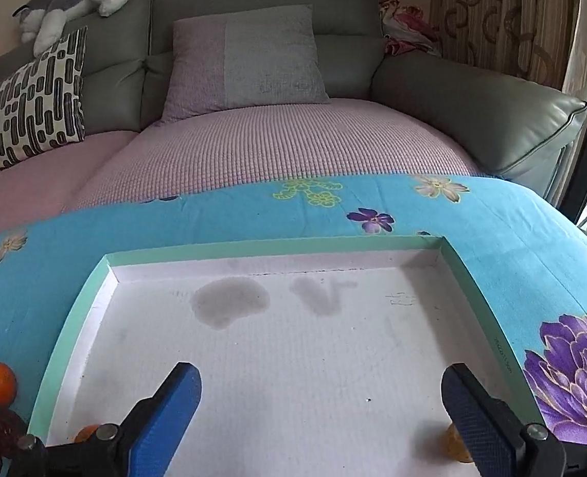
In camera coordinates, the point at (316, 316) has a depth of 21.7 centimeters.
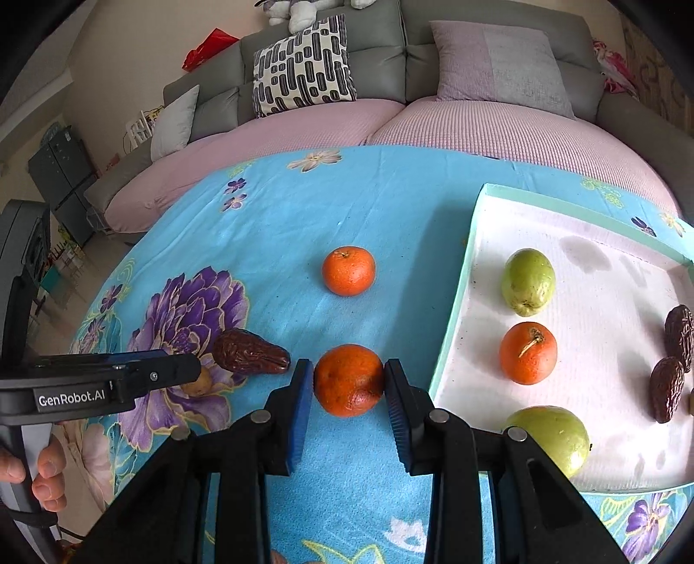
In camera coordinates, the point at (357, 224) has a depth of 25.3 centimeters.
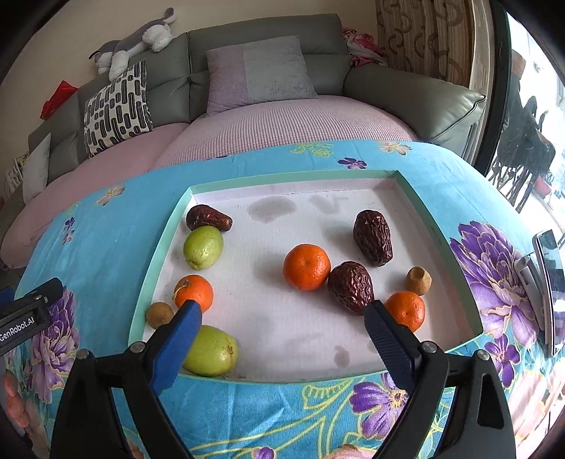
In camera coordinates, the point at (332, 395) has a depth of 12.7 centimeters.
